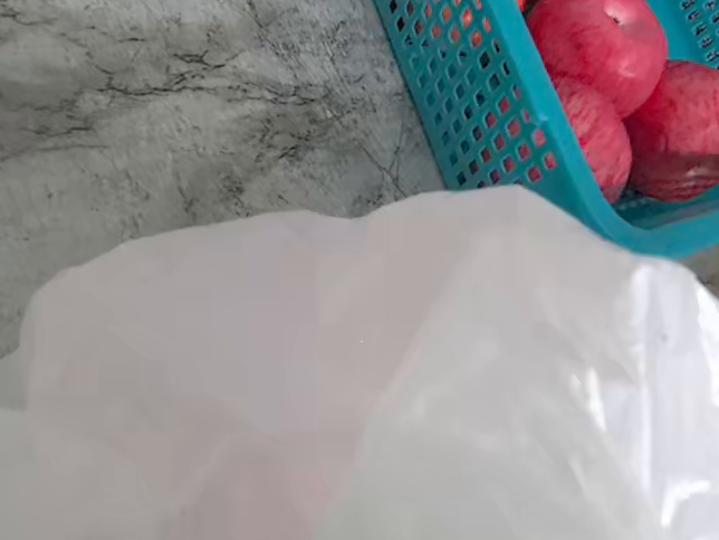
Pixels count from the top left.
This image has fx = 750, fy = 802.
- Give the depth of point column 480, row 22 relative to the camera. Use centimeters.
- about 31.3cm
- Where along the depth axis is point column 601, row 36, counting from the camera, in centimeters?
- about 38.0cm
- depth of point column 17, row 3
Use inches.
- about 11.6in
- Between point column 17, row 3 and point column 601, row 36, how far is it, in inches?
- about 10.9in
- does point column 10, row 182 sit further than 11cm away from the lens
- yes
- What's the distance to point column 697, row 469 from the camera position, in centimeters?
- about 8.9cm
